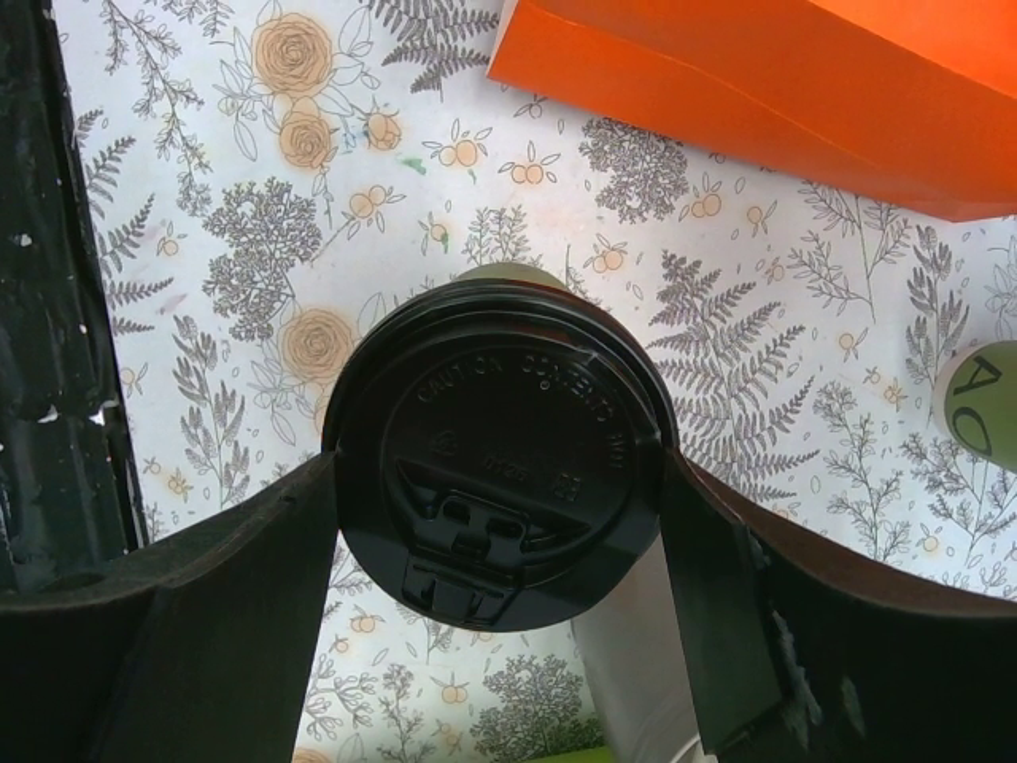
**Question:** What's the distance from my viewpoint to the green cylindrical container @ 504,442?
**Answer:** The depth is 141 millimetres.

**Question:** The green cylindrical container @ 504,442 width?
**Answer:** 87 millimetres wide.

